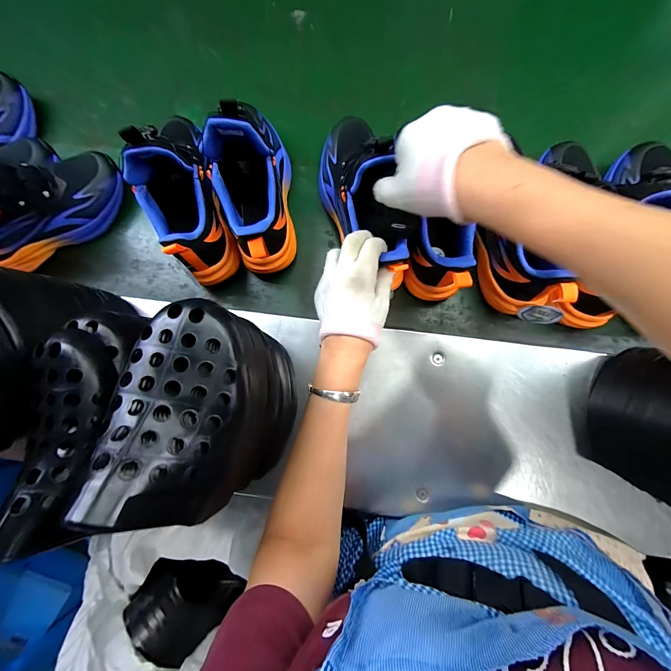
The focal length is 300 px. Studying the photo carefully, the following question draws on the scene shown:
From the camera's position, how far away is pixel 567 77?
48.6cm

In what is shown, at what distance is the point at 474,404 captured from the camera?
1.281ft

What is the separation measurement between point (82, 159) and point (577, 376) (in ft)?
2.473

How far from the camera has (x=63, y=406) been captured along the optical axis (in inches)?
8.54

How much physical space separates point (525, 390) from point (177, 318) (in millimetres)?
403

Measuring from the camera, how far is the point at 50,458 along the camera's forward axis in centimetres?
20.8

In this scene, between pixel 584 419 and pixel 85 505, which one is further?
pixel 584 419

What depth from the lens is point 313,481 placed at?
29.8 centimetres

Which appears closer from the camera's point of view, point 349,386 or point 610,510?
point 349,386

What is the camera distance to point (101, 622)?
1.907ft

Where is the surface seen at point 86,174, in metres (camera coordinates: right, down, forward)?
(-0.353, -0.229, 0.430)

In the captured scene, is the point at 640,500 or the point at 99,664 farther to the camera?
the point at 99,664

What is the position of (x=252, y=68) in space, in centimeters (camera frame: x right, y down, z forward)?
(-13.8, -44.3, 50.2)

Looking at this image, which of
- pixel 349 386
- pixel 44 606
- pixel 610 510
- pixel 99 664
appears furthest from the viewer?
pixel 44 606

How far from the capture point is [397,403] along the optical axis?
408 mm

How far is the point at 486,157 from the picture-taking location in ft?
0.652

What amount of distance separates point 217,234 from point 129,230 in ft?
0.646

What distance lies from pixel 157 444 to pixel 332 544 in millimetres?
202

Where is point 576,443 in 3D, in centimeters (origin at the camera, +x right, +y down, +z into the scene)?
(30.8, 13.7, 38.6)

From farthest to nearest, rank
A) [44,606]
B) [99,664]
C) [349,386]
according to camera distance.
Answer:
[44,606] → [99,664] → [349,386]

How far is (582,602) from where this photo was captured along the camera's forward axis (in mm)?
247

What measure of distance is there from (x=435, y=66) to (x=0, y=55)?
2.631ft

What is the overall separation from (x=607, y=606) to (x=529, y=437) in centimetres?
16.6
